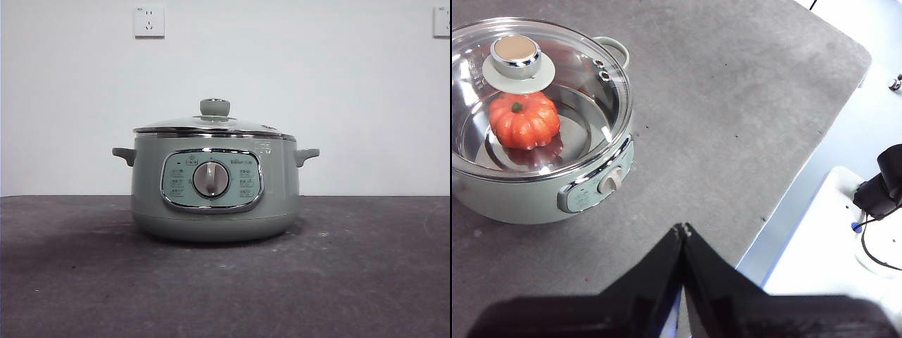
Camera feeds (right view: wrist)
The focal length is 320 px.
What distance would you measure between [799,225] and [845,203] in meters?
0.100

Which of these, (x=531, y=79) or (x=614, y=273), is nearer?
(x=531, y=79)

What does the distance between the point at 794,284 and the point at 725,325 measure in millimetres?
446

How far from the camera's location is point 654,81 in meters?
0.611

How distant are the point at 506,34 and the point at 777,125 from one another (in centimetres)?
46.3

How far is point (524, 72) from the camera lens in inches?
12.96

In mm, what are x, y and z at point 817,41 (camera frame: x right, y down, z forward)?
(326, -309, 775)

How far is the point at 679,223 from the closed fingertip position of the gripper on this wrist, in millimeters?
335

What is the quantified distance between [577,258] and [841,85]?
0.638 meters

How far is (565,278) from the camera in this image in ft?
1.359

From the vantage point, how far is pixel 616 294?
7.7 centimetres

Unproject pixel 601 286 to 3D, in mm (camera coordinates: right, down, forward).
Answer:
(-105, 152, 417)

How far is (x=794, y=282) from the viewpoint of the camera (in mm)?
459

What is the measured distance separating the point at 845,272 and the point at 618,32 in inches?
23.66

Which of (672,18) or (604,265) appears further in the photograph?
(672,18)

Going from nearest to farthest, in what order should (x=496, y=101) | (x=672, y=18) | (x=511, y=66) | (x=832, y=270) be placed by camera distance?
(x=511, y=66), (x=496, y=101), (x=832, y=270), (x=672, y=18)

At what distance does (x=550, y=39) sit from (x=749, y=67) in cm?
41.2

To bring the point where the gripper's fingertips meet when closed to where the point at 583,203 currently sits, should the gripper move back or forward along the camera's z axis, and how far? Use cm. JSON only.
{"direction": "forward", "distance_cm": 26.0}

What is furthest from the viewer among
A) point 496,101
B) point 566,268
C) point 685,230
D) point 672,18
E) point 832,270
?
point 672,18

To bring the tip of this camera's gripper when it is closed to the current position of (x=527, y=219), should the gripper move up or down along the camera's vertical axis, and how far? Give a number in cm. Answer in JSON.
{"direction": "down", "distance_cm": 3.6}

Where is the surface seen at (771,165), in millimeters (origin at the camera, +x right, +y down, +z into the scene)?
(157, -6, 561)

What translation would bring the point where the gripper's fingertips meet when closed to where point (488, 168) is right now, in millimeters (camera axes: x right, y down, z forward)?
(-194, -28, 189)

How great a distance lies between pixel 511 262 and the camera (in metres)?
0.411

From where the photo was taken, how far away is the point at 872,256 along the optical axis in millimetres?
498

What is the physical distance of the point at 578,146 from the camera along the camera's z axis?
460 millimetres

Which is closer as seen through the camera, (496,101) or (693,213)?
(496,101)

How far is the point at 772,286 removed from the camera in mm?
452
